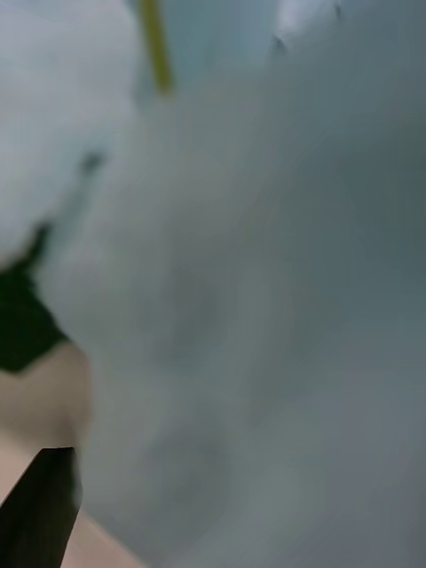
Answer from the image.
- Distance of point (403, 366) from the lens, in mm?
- Depth: 98 millimetres.
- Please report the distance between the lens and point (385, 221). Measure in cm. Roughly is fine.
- Around 10 centimetres.
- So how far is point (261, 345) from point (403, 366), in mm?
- approx 40 millimetres
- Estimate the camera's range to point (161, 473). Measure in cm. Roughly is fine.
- 10 centimetres, roughly.
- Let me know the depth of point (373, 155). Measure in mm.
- 96 millimetres from the camera.
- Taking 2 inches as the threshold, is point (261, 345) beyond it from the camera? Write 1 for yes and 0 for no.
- 1
